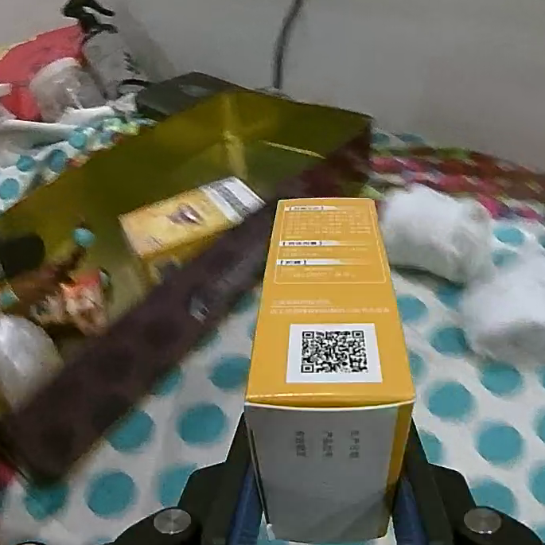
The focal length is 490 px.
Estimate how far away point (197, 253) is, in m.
0.23
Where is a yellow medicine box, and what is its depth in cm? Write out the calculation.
Location: (328, 379)
Edge pixels: (250, 370), (409, 370)
Size in pixels = 409 - 250 = 159 px
Physical size: about 2.9 cm
Distance from the camera = focal length * physical size / size in pixels = 490 * 2.9 / 159 = 8.9 cm
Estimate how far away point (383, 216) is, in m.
0.29
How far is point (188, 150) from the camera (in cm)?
40.4
